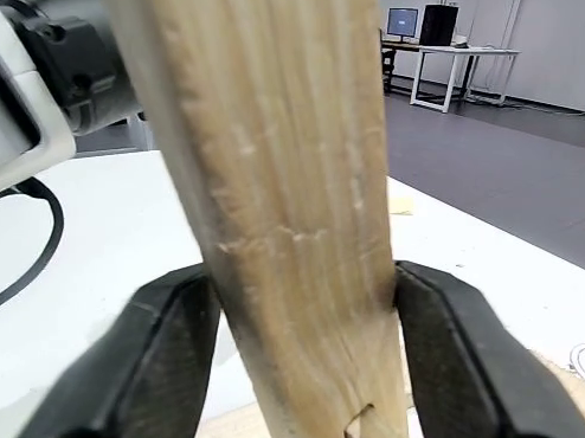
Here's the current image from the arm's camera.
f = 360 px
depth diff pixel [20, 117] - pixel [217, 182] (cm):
6.2
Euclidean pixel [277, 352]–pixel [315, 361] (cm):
1.1
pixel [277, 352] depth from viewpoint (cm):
7.6
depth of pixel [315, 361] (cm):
8.1
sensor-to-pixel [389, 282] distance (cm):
8.6
